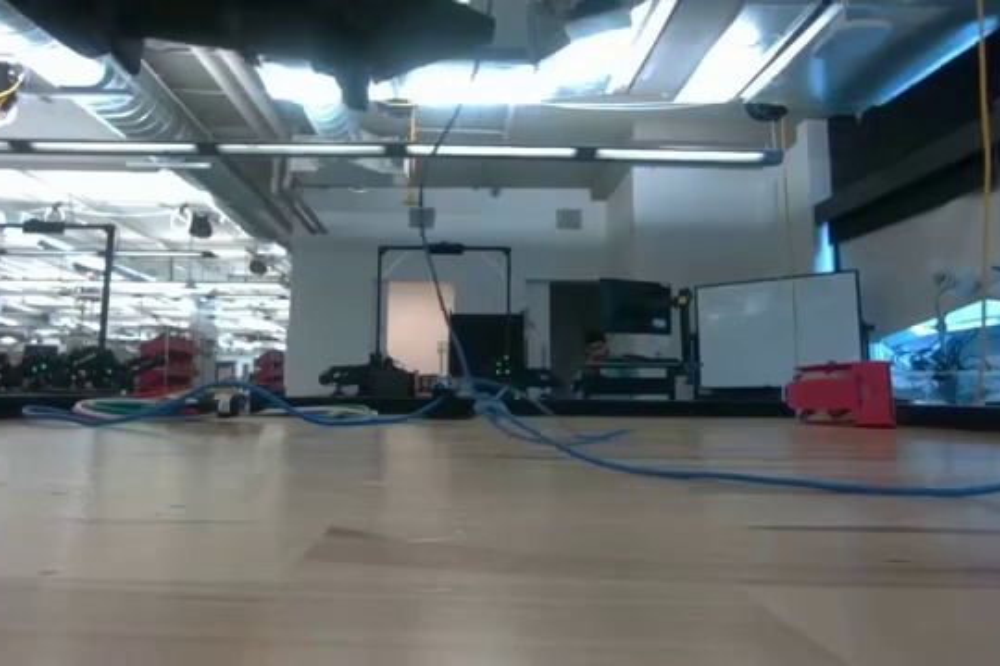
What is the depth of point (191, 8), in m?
0.326
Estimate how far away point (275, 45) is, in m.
0.340
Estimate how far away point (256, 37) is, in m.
0.337
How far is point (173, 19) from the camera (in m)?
0.331
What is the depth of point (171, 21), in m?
0.332
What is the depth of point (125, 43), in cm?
33.7
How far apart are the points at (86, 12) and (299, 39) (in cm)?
11.7
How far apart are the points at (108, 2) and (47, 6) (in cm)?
3.9
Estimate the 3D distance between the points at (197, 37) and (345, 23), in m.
0.110
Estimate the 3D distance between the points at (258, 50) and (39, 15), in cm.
11.9
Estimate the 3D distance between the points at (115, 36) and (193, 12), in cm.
4.4
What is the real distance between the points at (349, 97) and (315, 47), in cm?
7.9
